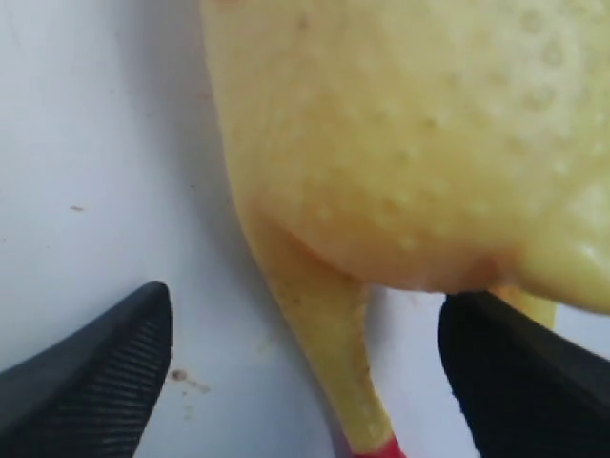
- Is the gap between the fingertips and the chicken at 416,143 smaller than 11 centimeters? (yes/no)
- yes
